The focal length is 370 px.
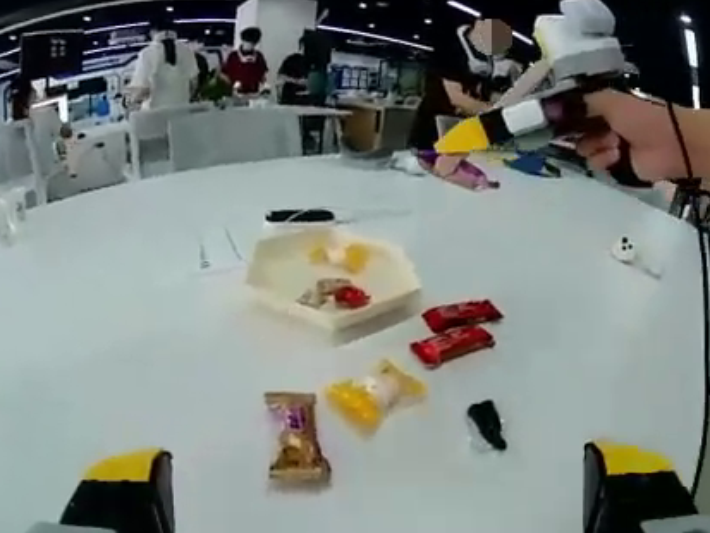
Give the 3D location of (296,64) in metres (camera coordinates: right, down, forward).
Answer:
(-0.697, -2.340, 3.713)

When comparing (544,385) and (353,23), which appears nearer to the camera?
(544,385)

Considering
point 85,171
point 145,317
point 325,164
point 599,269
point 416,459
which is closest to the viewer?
point 416,459

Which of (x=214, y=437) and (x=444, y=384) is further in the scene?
(x=444, y=384)

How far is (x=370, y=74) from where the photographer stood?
538.1 centimetres

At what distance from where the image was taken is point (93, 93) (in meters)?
4.35

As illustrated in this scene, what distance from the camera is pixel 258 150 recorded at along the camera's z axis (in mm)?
1123

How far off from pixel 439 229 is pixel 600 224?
56.3cm

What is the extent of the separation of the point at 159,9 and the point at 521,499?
6.96m

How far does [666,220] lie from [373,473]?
1567 millimetres

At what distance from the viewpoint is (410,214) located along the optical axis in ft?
2.36

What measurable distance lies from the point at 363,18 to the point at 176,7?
127.96 inches

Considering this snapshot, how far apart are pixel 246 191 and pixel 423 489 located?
715 millimetres

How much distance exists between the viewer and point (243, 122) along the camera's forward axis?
107.6cm

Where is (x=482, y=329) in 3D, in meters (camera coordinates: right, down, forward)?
(0.138, 0.068, 0.375)

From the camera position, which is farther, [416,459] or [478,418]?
[478,418]

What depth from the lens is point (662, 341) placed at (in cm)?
38.4

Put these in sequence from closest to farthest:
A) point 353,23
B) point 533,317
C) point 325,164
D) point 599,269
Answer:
point 533,317
point 599,269
point 325,164
point 353,23

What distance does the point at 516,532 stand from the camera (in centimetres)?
18.4

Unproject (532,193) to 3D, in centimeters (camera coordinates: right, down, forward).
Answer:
(54.7, -23.2, 102.0)

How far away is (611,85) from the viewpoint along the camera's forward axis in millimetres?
208

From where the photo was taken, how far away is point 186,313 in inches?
15.00

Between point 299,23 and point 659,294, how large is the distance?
20.263 ft
